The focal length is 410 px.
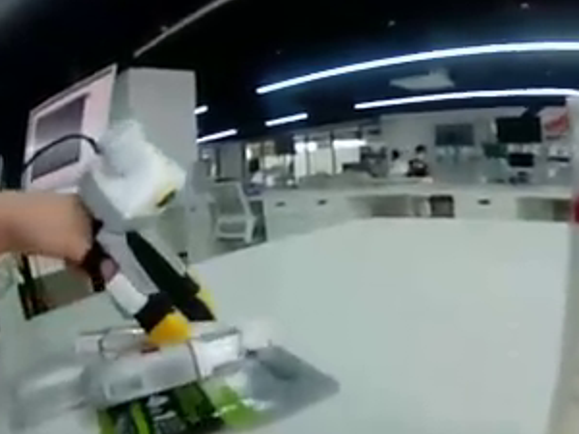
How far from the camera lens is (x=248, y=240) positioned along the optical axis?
3475 mm

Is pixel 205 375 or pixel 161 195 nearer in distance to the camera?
pixel 205 375

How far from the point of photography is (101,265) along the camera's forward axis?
29.3 cm

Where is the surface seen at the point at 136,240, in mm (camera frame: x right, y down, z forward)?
(-135, 15, 336)

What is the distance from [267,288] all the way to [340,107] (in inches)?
188.45

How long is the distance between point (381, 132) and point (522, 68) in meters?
1.927

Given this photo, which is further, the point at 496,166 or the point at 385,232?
the point at 496,166

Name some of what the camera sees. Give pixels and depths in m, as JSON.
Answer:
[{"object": "pack", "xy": [174, 396], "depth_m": 0.248}]

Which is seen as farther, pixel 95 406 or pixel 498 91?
pixel 498 91

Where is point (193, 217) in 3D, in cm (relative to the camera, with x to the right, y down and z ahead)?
(-94.4, -2.1, 393.2)

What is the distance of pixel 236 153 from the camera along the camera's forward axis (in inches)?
212.47

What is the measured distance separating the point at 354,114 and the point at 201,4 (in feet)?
7.939

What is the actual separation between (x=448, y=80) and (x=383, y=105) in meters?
0.885

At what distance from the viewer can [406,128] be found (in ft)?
16.065

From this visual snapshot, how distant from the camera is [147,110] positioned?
14.205ft

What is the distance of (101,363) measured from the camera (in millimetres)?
249

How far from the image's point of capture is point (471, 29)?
371.6cm

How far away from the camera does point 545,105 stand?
4.027 meters
